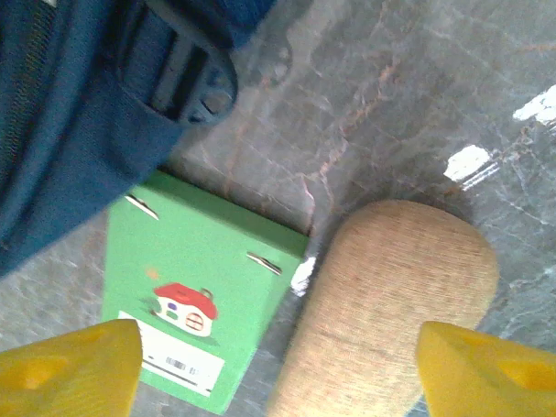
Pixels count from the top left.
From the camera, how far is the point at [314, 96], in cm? 13.6 centimetres
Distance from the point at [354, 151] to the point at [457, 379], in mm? 89 millimetres
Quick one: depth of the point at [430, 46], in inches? 4.6 inches
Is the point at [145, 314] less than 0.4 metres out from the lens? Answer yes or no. Yes
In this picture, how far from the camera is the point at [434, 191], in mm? 141 millimetres
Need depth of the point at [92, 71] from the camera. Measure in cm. 10.8 centimetres
